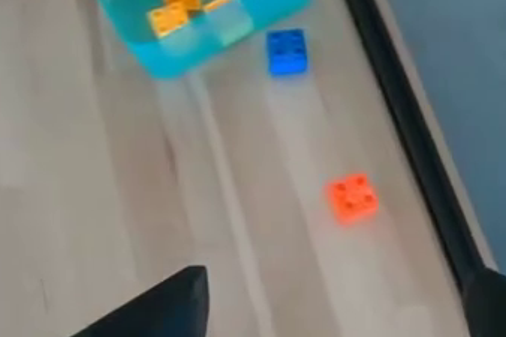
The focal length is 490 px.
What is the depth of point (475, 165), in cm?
123.8
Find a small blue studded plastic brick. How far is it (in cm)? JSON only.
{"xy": [285, 41], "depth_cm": 41.9}
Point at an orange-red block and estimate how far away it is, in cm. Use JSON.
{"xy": [354, 201], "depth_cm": 38.2}
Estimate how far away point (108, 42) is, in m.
0.438
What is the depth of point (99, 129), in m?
0.416
